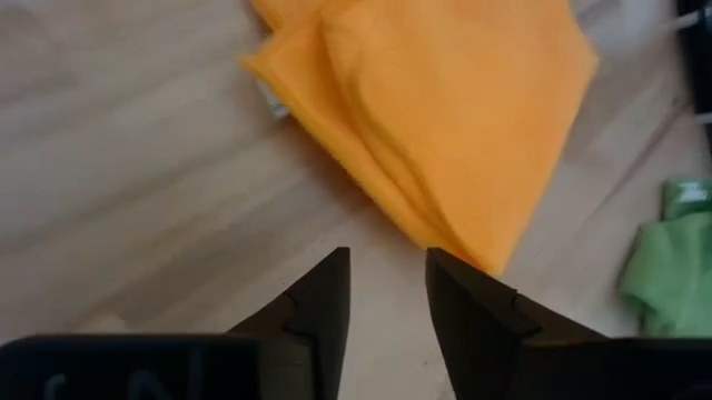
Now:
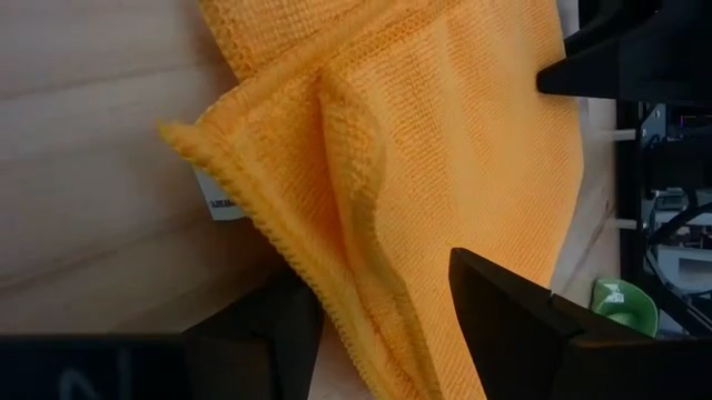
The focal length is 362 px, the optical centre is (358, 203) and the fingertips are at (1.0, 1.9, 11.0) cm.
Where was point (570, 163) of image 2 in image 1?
[573, 56]
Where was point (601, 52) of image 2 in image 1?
out of view
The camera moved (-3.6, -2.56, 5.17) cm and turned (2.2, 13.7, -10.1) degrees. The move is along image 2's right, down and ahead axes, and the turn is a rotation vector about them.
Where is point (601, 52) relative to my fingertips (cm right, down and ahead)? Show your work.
Match in image 1: out of view, so can't triangulate
Depth ≈ 17.2 cm
Right of the camera ≈ 11.7 cm
Down from the camera ≈ -7.3 cm
Offset = (right, down, depth) − fingertips = (11.7, -7.3, 17.2) − (1.0, 1.9, 11.0) = (10.7, -9.2, 6.2) cm
Between the fingers? no
